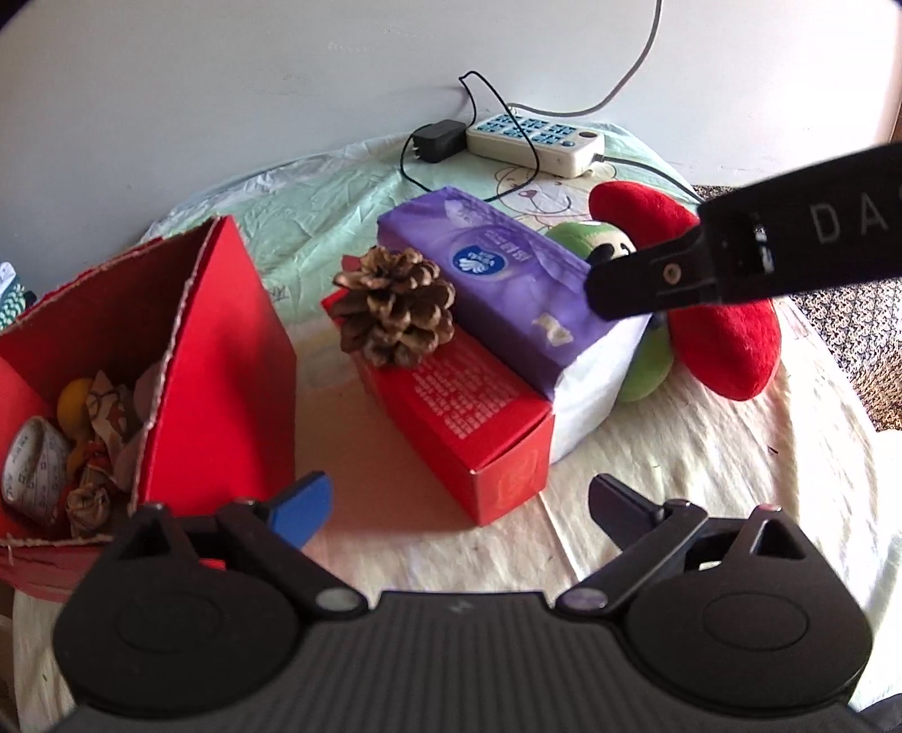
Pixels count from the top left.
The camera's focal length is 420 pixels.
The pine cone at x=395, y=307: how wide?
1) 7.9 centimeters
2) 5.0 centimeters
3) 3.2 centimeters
2
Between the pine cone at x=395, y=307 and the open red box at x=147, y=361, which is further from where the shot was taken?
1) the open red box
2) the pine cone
1
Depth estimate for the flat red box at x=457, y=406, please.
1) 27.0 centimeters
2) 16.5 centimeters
2
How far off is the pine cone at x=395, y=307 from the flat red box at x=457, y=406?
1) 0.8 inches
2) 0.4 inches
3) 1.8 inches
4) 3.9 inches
3
